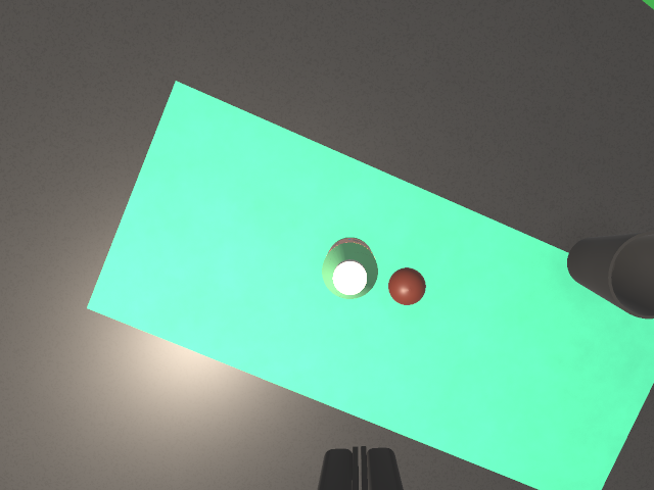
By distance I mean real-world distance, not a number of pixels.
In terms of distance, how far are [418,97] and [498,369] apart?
337mm

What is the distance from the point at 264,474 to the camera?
0.552m

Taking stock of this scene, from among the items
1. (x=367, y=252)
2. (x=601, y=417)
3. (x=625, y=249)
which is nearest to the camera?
(x=367, y=252)

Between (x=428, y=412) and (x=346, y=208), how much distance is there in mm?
268

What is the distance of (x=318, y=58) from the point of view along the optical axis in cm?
50.6

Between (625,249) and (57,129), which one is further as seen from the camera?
(57,129)

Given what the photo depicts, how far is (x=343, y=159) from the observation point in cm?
51.4

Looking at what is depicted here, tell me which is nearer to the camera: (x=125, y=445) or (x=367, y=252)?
(x=367, y=252)

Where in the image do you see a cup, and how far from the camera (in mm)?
(637,271), 467 mm

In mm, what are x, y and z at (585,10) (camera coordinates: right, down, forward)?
(295, -268, 484)

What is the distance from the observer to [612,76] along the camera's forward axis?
0.488 meters

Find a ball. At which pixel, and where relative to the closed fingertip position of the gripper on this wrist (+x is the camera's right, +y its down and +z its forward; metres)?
(407, 286), offset (0.081, -0.004, 0.377)

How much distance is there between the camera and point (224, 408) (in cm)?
54.7

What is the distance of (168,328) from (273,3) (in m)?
0.392

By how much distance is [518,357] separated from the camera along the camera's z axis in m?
0.521

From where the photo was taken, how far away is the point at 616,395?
1.701 ft

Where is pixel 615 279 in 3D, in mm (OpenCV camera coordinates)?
(337, 40, 492)

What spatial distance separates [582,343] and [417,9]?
0.439m

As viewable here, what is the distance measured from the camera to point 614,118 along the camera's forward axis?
1.614 ft

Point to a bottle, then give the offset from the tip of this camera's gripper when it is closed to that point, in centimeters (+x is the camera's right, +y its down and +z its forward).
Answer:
(349, 268), offset (1.3, -2.8, 28.6)
